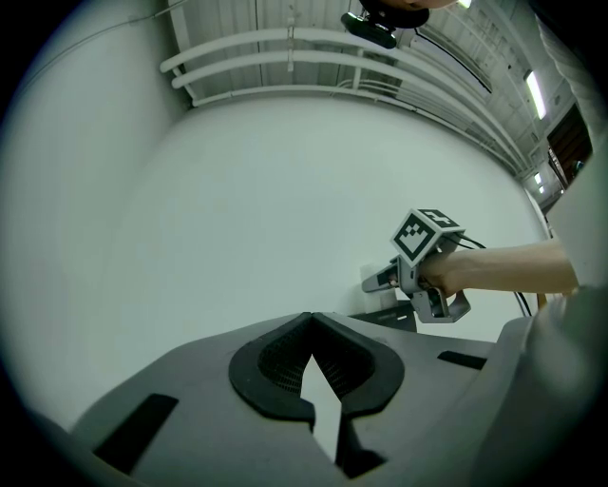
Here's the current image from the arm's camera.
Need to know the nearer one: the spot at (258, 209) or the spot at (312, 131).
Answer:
spot at (258, 209)
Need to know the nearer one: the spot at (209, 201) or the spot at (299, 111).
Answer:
spot at (209, 201)
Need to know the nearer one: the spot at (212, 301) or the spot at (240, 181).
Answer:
spot at (212, 301)
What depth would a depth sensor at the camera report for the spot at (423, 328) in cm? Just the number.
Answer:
31.0
